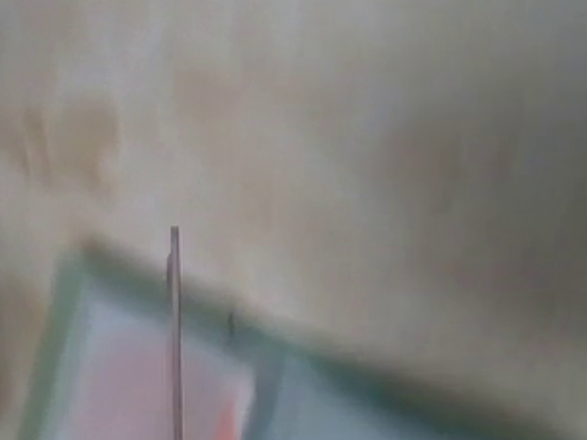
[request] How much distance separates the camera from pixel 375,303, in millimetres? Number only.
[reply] 180
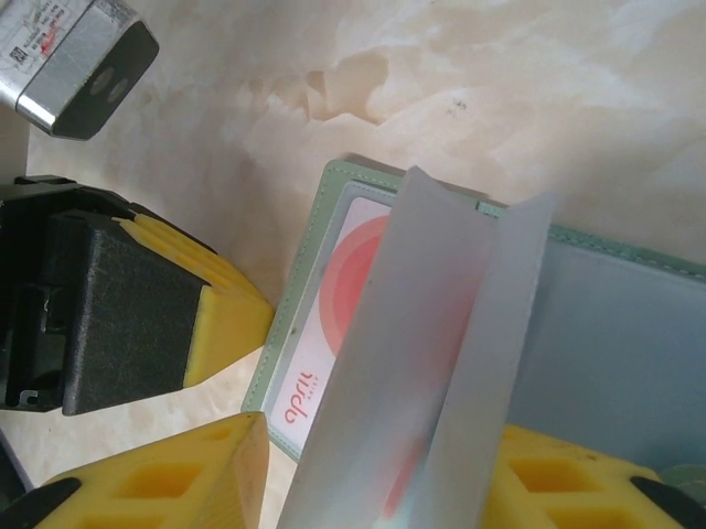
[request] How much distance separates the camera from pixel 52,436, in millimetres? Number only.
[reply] 274
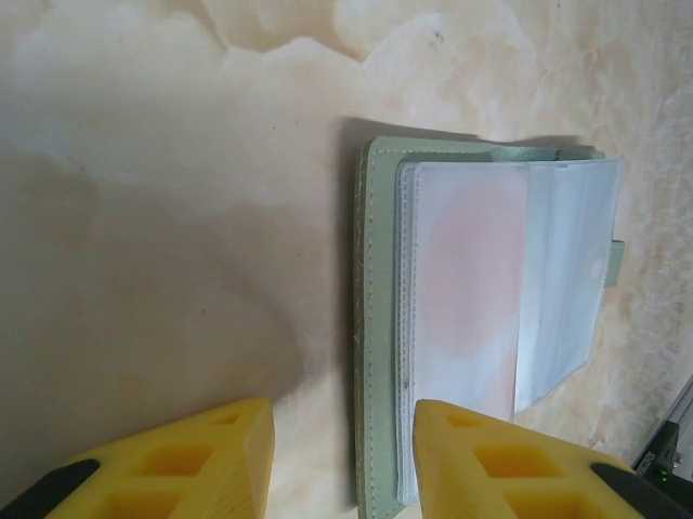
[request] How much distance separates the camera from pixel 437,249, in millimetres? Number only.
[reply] 111
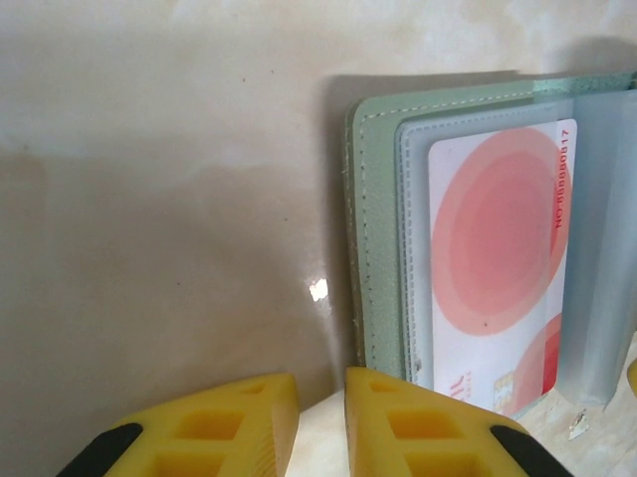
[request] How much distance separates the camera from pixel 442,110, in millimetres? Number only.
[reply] 85
